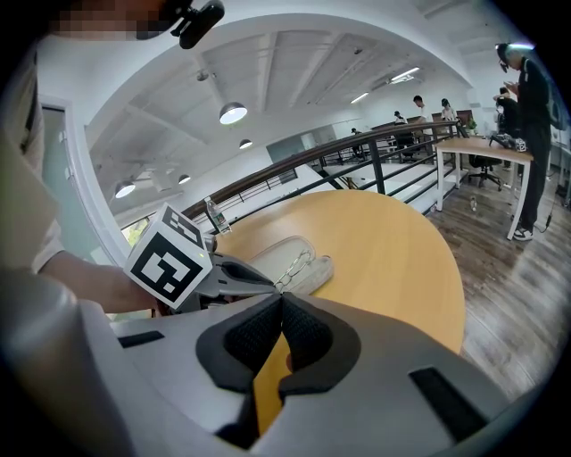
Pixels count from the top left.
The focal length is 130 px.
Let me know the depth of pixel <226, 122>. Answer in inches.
77.4
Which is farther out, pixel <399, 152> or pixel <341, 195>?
pixel <399, 152>
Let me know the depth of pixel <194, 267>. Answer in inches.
4.1
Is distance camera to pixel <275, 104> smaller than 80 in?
No.
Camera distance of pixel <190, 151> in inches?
176.9
